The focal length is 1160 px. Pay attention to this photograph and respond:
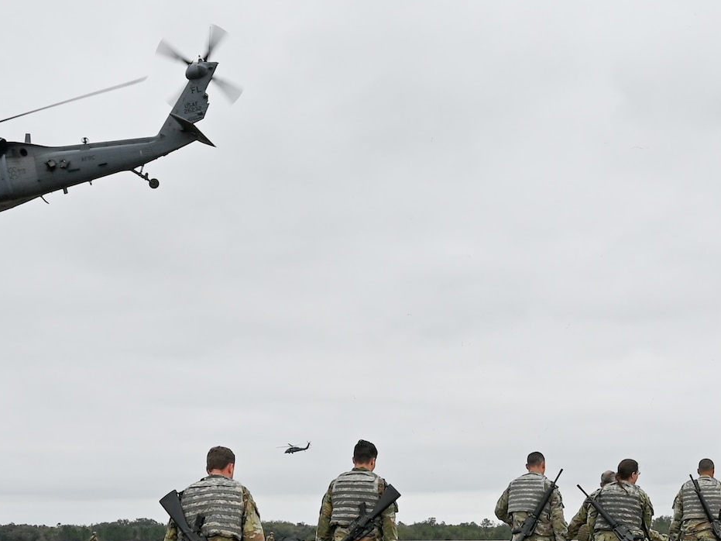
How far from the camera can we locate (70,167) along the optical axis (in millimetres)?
27145

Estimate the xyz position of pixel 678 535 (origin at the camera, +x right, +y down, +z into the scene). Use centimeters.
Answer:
(504, 420, 1823)

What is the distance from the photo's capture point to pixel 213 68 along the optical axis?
99.6 feet

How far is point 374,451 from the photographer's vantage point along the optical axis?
520 inches

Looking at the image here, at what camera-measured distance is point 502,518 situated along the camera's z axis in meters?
16.6

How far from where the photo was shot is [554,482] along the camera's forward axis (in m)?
16.5

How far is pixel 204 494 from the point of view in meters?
11.0

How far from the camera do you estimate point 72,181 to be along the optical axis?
89.5ft

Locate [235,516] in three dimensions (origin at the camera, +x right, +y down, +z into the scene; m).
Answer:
(-1.19, 2.33, 10.86)

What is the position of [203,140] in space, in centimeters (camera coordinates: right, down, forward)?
(-388, -316, 2905)

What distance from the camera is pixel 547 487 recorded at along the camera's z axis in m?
16.5

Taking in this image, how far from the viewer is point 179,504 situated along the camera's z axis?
438 inches
